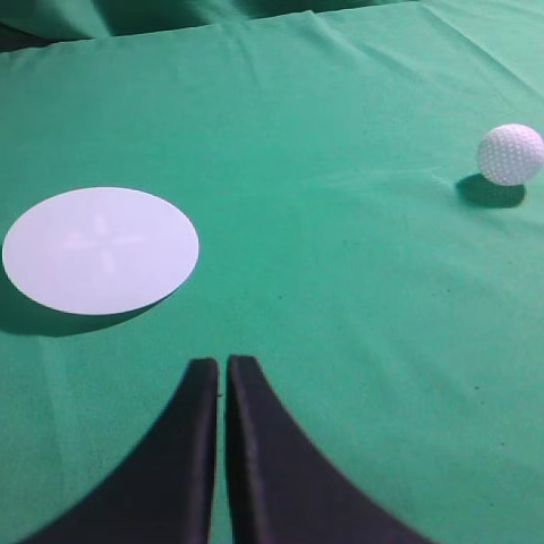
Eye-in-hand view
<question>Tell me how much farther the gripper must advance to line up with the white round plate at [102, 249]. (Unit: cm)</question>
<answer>About 22 cm, forward only.</answer>
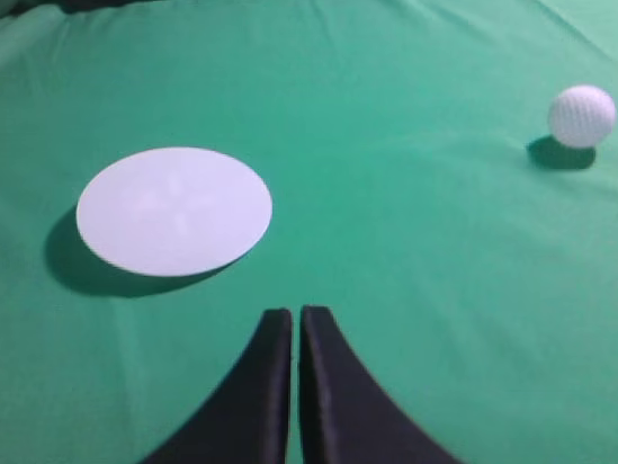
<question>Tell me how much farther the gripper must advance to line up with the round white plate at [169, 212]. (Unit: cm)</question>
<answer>About 21 cm, forward only.</answer>
